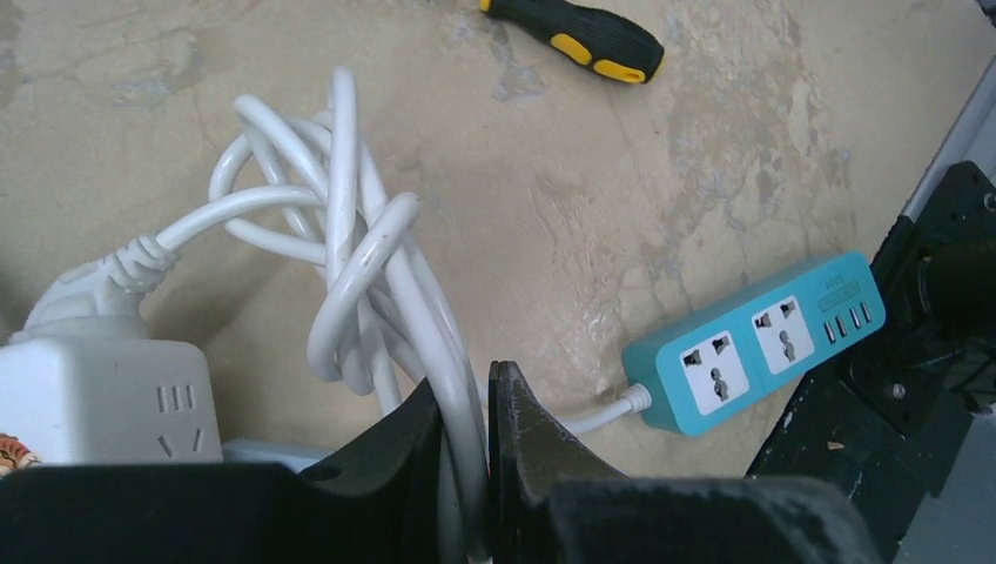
(1) Left or right of the claw is the screwdriver? Answer in JSON.
Solution: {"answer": "right"}
(2) How much further along its pointing direction must the tool tip go to reach the level of the screwdriver? (in mm) Answer in JSON.
Solution: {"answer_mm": 185}
